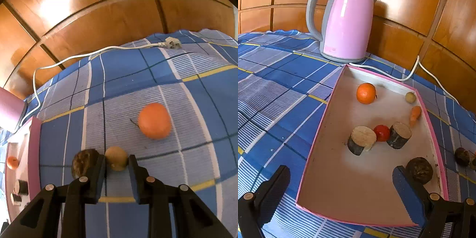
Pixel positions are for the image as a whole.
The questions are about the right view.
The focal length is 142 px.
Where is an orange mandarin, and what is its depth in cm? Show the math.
Location: (365, 93)
Opposite edges: (366, 82), (366, 104)
Size in the image = 104 - 82 = 22 px
Physical size: about 3.9 cm
Distance = focal length * physical size / size in the image = 142 * 3.9 / 22 = 25.2 cm
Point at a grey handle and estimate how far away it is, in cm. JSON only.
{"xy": [312, 12], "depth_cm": 27.4}
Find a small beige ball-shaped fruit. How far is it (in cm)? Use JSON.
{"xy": [410, 97], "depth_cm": 29.5}
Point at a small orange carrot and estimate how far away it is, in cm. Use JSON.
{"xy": [415, 115], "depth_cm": 25.7}
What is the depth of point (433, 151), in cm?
19.6
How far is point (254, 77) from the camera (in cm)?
27.5
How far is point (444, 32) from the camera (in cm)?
31.6
